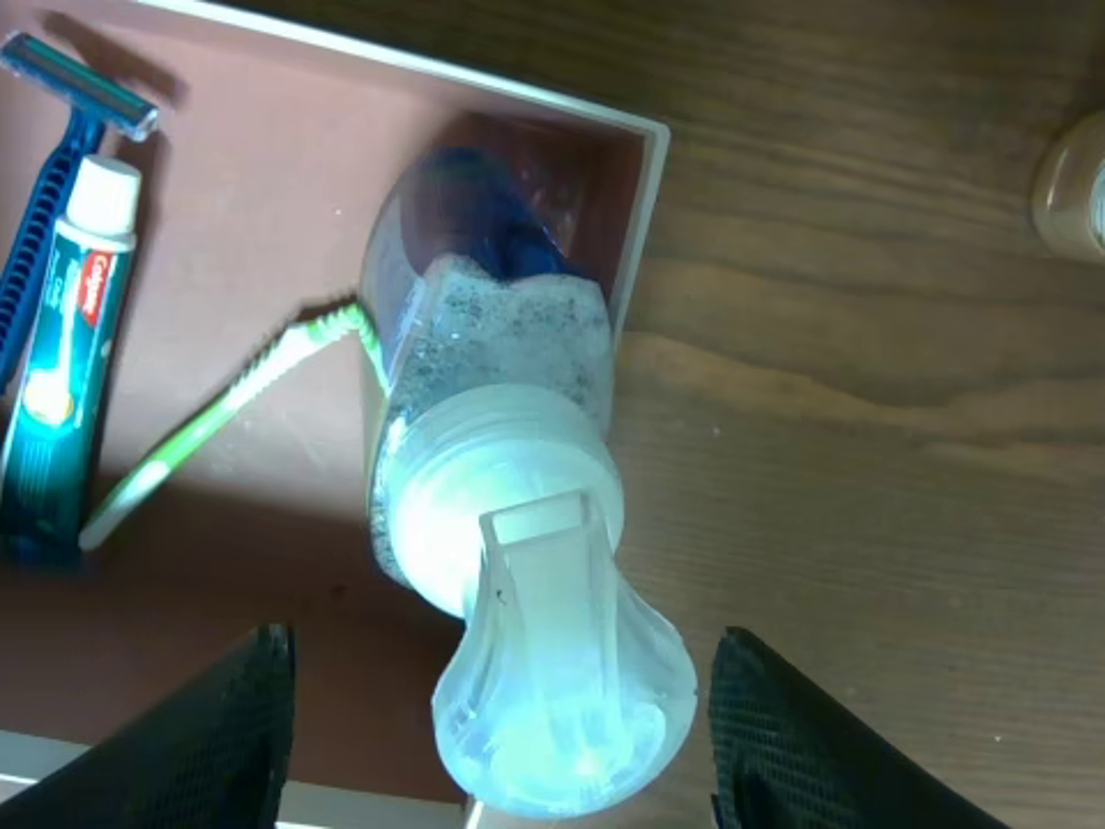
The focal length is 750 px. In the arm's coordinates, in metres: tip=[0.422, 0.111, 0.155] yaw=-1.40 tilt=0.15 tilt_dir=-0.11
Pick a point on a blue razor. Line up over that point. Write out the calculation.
Blue razor: pixel (104, 104)
Going straight down, the gripper lands at: (482, 383)
Error right in the image ~ -0.102 m
Error up in the image ~ 0.084 m
Image right, in the arm's axes = (cos(yaw), sin(yaw)) = (cos(-1.40), sin(-1.40)) = (0.170, -0.985)
Image up, in the arm's axes = (-sin(yaw), cos(yaw)) = (0.985, 0.170)
Move = error right * image right + error up * image up = -0.102 * (0.170, -0.985) + 0.084 * (0.985, 0.170) = (0.065, 0.115) m
Goal = tip + move = (0.422, 0.111) + (0.065, 0.115) = (0.487, 0.226) m
Length of the move = sqrt(0.065**2 + 0.115**2) = 0.132 m
Lined up to begin with (within 0.02 m)? 0.132 >= 0.02, so no
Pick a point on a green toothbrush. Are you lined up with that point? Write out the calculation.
Green toothbrush: pixel (318, 332)
Going straight down, the gripper lands at: (482, 383)
Error right in the image ~ -0.052 m
Error up in the image ~ 0.018 m
Image right, in the arm's axes = (cos(yaw), sin(yaw)) = (cos(-1.40), sin(-1.40)) = (0.170, -0.985)
Image up, in the arm's axes = (-sin(yaw), cos(yaw)) = (0.985, 0.170)
Move = error right * image right + error up * image up = -0.052 * (0.170, -0.985) + 0.018 * (0.985, 0.170) = (0.009, 0.054) m
Goal = tip + move = (0.422, 0.111) + (0.009, 0.054) = (0.431, 0.165) m
Length of the move = sqrt(0.009**2 + 0.054**2) = 0.055 m
Lined up (within 0.02 m)? 0.055 >= 0.02, so no
